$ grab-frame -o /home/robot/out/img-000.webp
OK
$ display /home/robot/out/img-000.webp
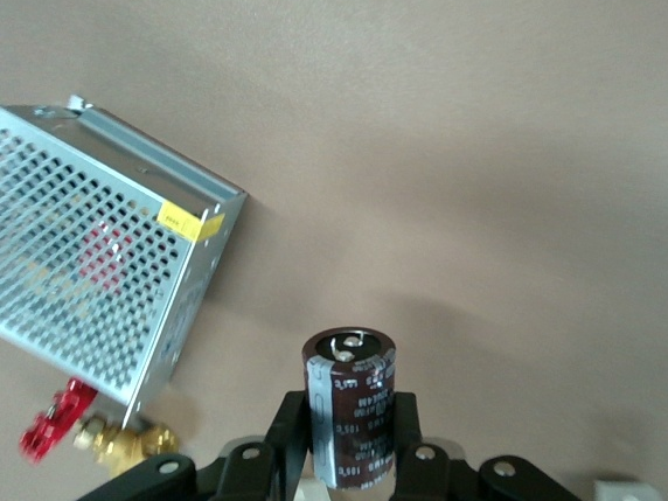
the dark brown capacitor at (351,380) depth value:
0.136 m.
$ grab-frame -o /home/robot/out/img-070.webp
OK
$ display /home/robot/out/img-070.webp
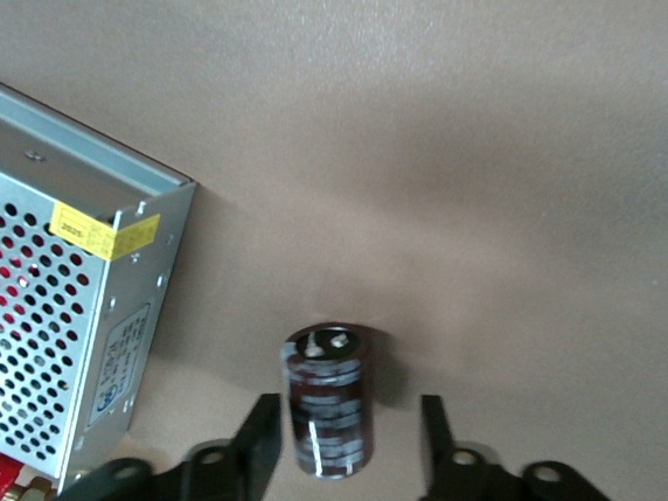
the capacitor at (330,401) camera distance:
0.143 m.
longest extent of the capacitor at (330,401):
0.052 m.
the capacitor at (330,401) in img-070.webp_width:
0.028 m.
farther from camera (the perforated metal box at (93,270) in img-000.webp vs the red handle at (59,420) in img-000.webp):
The red handle.
